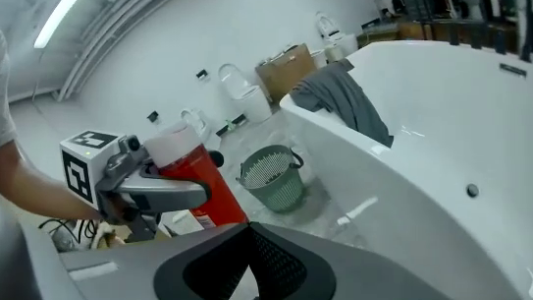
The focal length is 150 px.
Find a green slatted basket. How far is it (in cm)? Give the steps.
Location: (270, 175)
Opposite edges: (251, 154), (302, 198)
Apparent span = √((302 − 251)² + (198 − 154)²) = 67 px
Actual span ≈ 42.3 cm
Distance = focal length × actual span / apparent span = 150 × 42.3 / 67 = 94.7 cm
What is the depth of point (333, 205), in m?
0.719
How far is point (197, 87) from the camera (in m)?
2.273
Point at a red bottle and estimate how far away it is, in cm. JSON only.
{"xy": [216, 191], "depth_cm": 16.4}
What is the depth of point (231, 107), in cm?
254.1
